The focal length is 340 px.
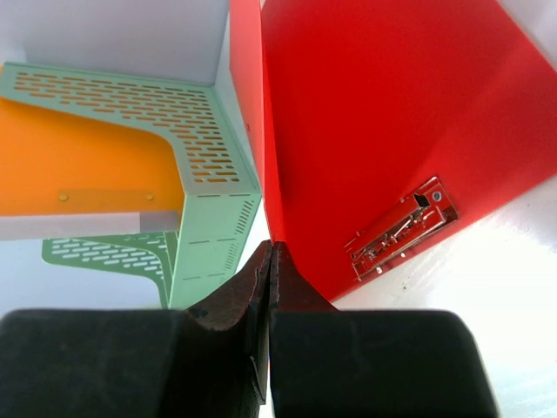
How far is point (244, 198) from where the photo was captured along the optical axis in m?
0.390

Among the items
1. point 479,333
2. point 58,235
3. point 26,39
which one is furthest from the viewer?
point 26,39

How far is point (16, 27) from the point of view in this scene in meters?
0.415

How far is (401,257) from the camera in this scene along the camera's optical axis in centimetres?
20.7

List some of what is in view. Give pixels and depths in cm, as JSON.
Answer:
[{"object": "folder", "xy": [383, 113], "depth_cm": 20.9}]

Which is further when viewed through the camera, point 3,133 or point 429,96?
point 3,133

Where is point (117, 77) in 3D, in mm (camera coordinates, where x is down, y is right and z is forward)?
(-186, -241, 484)

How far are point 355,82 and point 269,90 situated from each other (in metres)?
0.119

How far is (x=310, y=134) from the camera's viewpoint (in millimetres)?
276

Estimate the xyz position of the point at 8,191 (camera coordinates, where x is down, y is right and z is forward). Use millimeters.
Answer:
(-16, -280, 340)

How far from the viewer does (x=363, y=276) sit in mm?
237

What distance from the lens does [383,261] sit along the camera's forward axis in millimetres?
220

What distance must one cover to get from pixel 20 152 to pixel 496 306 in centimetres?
45.3

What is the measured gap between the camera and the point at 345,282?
0.253 m

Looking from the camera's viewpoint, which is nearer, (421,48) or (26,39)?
(421,48)

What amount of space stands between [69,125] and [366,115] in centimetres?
36.1

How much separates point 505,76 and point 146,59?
1.587ft

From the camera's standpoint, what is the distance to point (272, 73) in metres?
0.321
